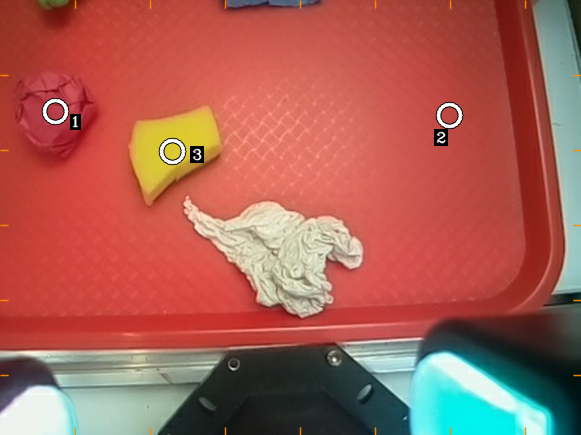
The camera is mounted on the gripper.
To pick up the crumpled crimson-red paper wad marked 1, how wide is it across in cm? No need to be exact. About 5 cm.
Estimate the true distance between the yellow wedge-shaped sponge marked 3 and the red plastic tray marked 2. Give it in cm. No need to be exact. Roughly 18 cm.
